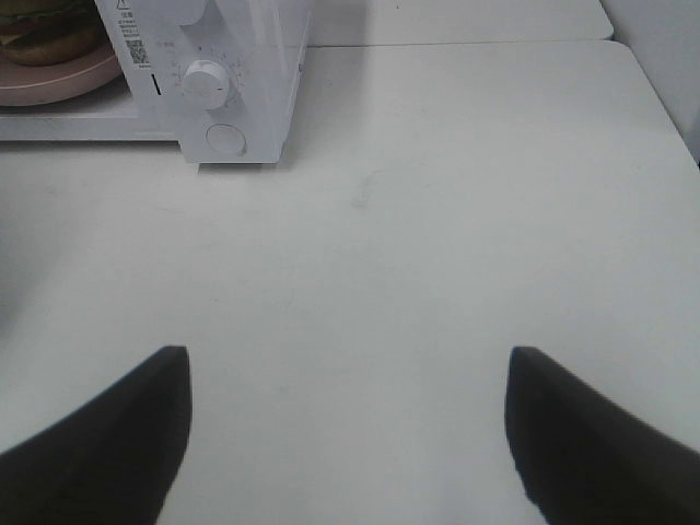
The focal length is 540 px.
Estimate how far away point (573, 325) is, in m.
0.406
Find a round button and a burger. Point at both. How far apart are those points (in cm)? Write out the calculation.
Round button: at (205, 81), depth ≈ 44.5 cm
Burger: at (42, 32), depth ≈ 56.5 cm
Difference across the image ≈ 21.6 cm
Depth difference = 56.5 - 44.5 = 12.0 cm
Distance = sqrt(difference across the image^2 + depth difference^2) = sqrt(21.6^2 + 12.0^2) = 24.7 cm
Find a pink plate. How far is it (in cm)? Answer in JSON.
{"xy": [25, 86], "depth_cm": 50.6}
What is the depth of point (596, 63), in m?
0.647
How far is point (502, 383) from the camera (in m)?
0.377
